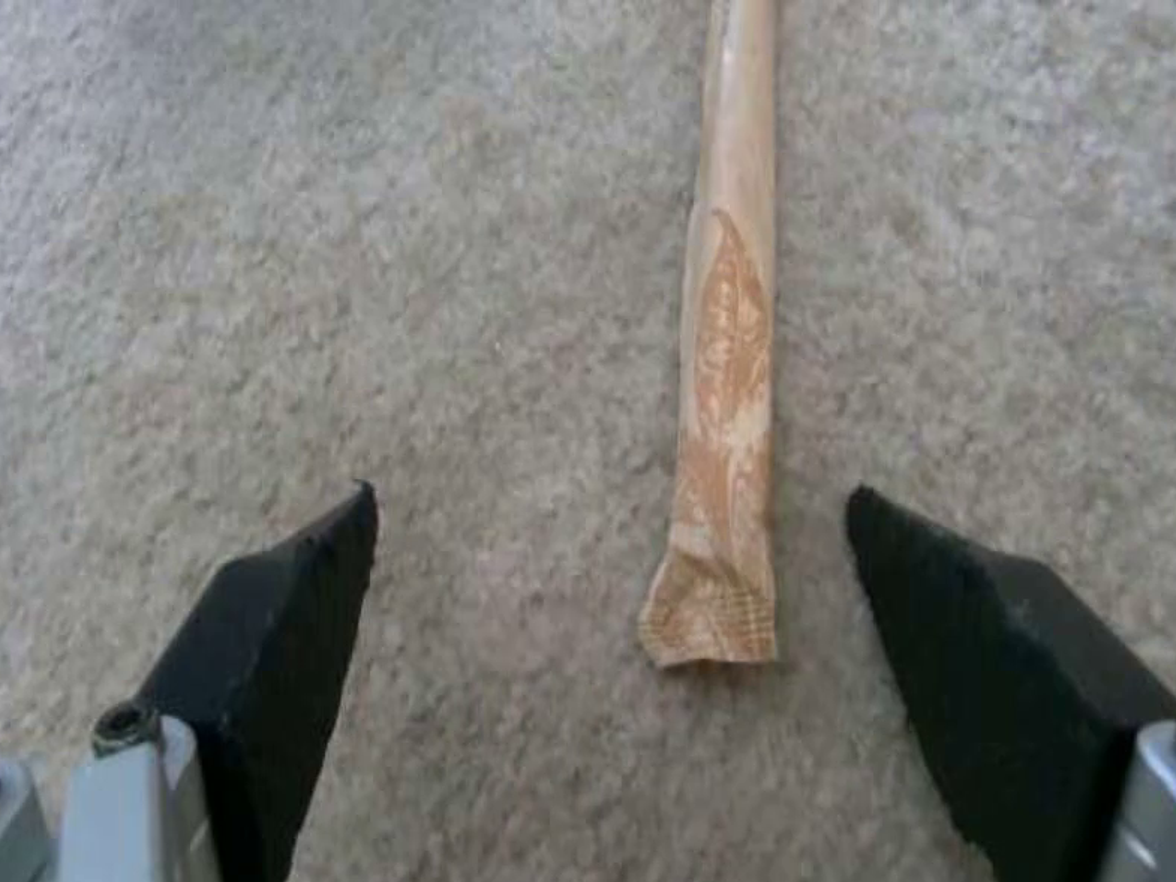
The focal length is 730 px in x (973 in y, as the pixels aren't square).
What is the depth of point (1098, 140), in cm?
14.2
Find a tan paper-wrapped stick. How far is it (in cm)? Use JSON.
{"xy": [712, 593], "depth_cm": 11.7}
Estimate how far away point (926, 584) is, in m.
0.106
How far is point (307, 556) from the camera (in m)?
0.111
